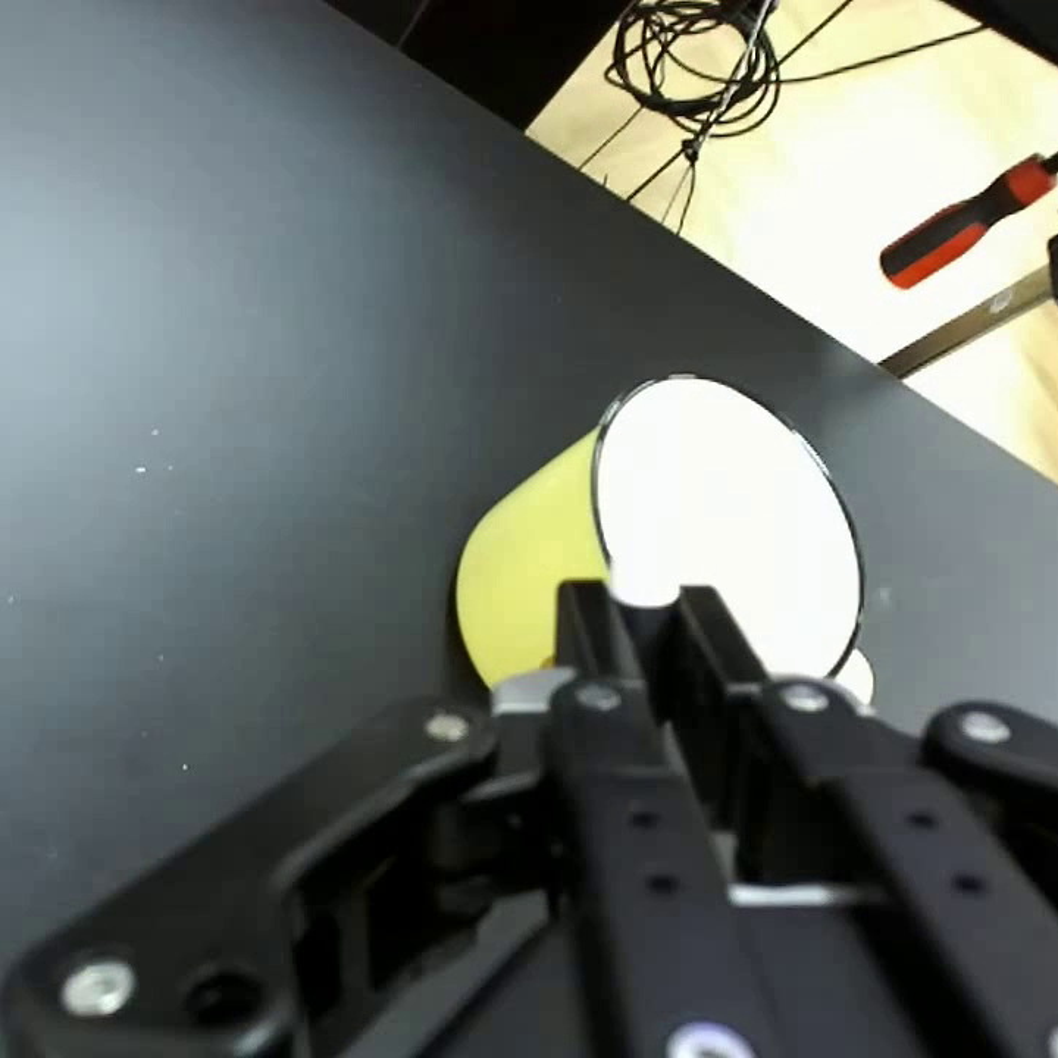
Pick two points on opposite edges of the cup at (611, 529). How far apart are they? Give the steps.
True size ≈ 11.6 cm
Edge pixels: (470, 533), (852, 523)
Apparent size = √((852 - 470)² + (533 - 523)²) = 382 px
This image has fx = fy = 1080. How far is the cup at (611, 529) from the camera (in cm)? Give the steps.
Distance from the camera = focal length · true size / apparent size = 1080 · 11.6 / 382 = 32.8 cm
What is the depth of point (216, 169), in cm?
35.6
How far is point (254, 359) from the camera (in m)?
0.338
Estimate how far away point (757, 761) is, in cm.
12.7
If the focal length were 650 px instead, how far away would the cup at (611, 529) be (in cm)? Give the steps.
Distance from the camera = focal length · true size / apparent size = 650 · 11.6 / 382 = 19.7 cm
